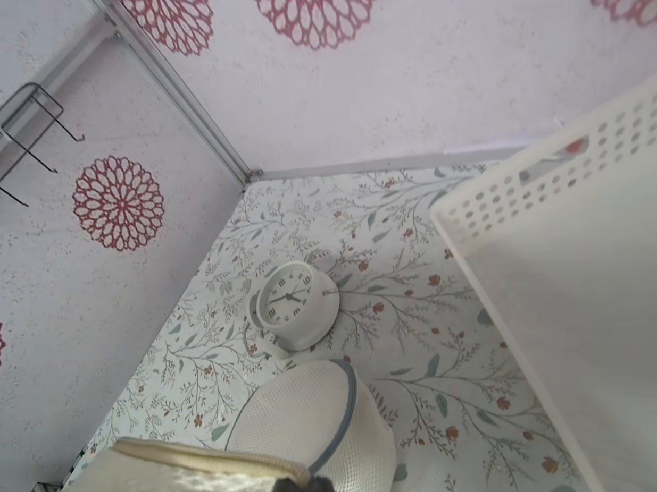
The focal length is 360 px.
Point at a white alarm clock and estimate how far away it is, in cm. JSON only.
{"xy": [294, 307], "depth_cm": 47.9}
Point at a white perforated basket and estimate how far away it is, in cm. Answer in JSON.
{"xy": [632, 243], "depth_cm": 33.6}
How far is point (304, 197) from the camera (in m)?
0.68
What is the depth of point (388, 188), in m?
0.57
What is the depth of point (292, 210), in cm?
68.1
